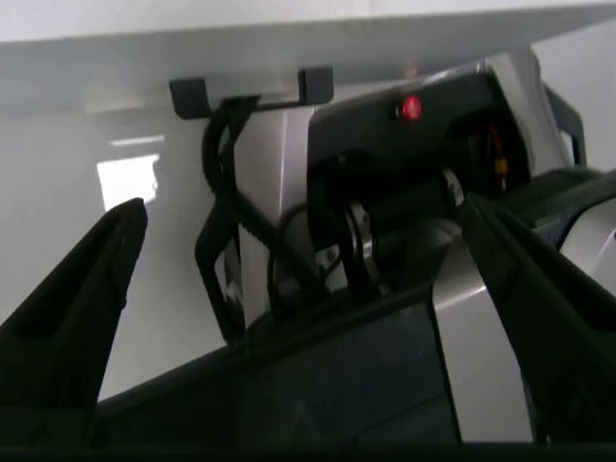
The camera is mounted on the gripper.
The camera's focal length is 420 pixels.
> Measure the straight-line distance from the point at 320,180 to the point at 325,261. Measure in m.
0.087 metres
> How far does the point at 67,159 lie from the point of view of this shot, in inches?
22.6 inches
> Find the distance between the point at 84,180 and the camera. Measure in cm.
58.5 centimetres
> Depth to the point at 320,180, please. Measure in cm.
44.2 centimetres
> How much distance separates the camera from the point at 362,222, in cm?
47.3 centimetres
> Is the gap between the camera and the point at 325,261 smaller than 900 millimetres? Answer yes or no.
yes
